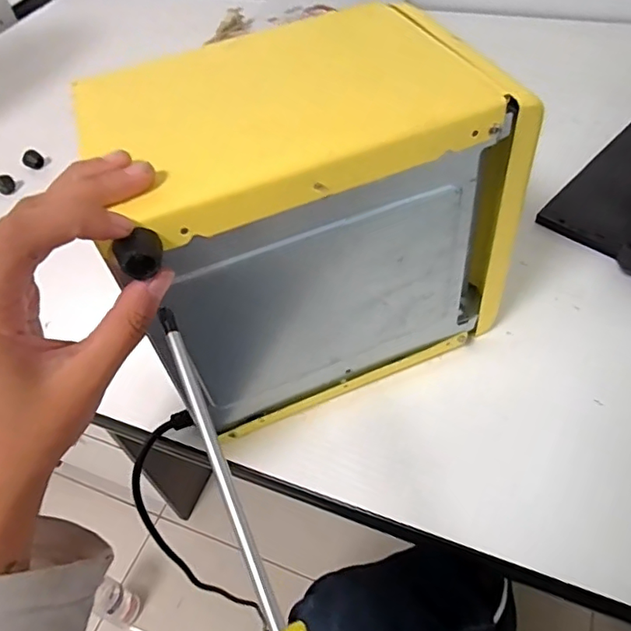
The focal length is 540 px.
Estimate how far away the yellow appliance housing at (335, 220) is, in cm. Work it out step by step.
Endpoints: (163, 256), (542, 102)
Physical size: about 25.7 cm
Size in pixels = sqrt((542 - 163)^2 + (256 - 102)^2) = 409 px
Depth = focal length * physical size / size in pixels = 540 * 25.7 / 409 = 33.9 cm
